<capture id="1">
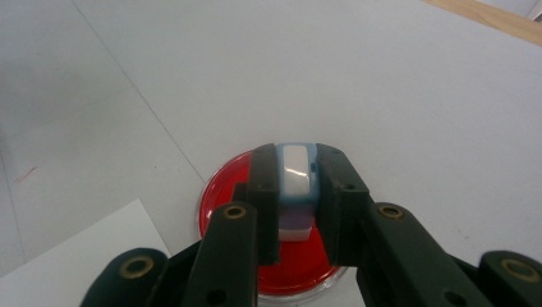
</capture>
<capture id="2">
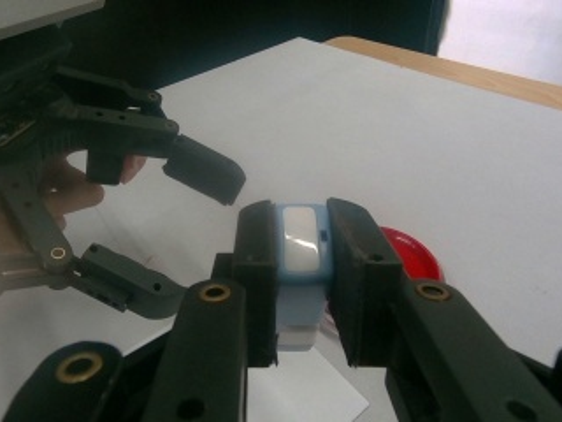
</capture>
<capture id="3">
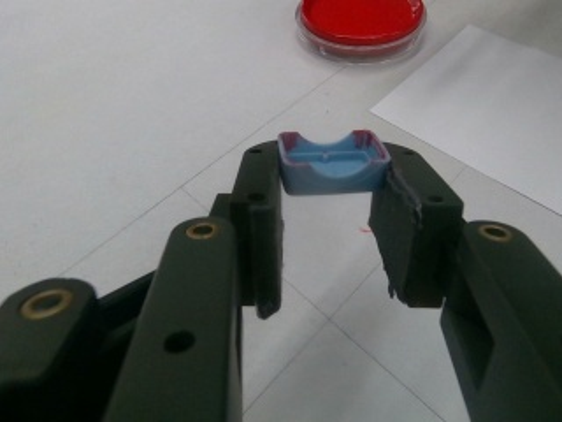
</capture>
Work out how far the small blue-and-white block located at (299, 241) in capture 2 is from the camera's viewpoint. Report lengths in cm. Roughly 9.3 cm from the viewpoint.
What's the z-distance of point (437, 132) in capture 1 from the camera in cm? Somewhere near 17.9 cm.
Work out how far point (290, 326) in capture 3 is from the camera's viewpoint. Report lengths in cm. About 13.7 cm from the camera.
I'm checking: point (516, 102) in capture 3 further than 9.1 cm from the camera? yes
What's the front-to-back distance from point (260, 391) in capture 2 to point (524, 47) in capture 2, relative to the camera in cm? Approximately 120.2 cm.
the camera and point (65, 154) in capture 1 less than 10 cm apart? no
